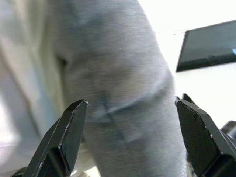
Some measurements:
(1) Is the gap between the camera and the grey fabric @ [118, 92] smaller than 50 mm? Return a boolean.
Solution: False
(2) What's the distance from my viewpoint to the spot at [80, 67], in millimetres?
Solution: 116 mm
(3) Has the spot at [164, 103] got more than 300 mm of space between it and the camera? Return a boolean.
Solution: False
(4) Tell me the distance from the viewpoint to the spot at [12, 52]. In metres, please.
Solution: 0.148 m
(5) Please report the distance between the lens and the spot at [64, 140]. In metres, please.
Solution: 0.072 m
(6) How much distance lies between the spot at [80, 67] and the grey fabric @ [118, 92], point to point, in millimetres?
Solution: 35 mm
